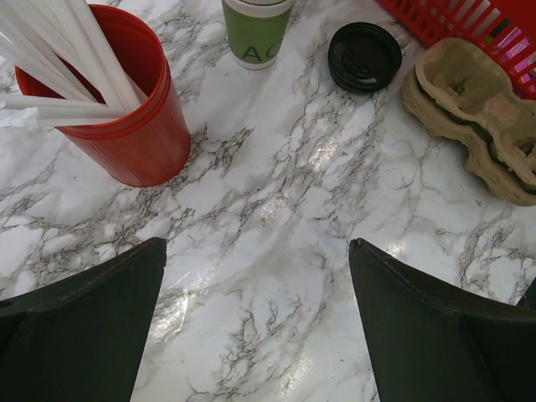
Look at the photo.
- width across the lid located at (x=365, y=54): 3.7 inches
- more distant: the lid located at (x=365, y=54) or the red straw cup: the lid
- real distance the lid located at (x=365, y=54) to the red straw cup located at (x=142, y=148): 12.2 inches
